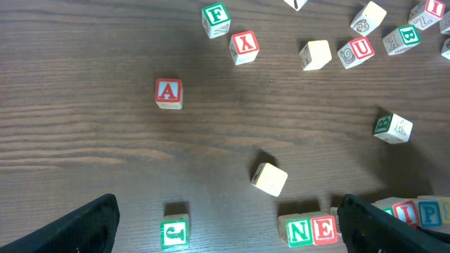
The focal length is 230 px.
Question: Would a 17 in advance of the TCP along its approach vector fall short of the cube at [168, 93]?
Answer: no

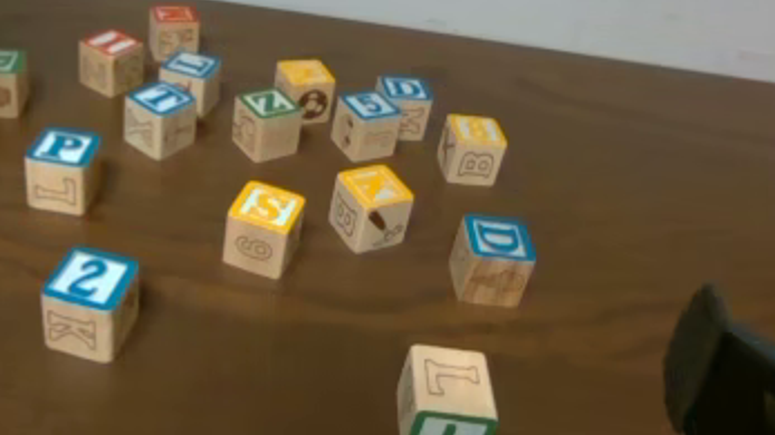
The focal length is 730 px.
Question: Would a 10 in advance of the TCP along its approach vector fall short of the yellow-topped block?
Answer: no

